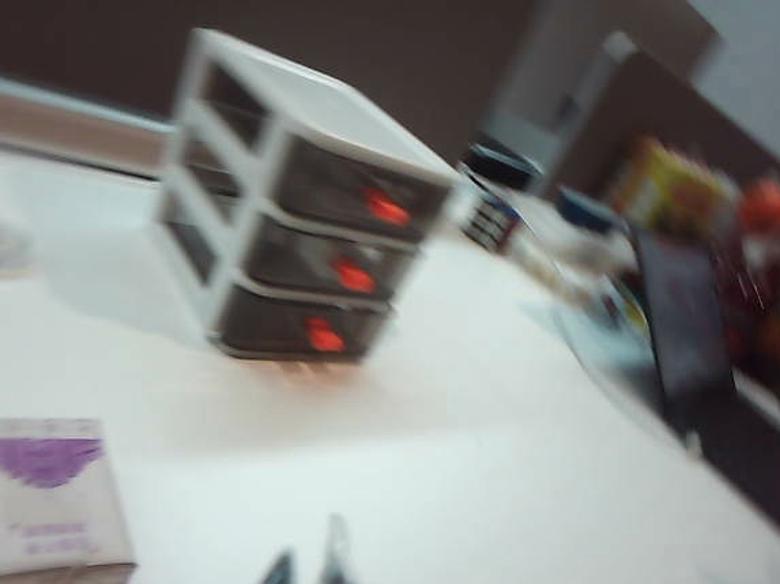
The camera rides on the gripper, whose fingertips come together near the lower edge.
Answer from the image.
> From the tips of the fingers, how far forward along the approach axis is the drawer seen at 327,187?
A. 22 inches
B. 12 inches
B.
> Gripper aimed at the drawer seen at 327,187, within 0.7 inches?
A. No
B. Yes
A.
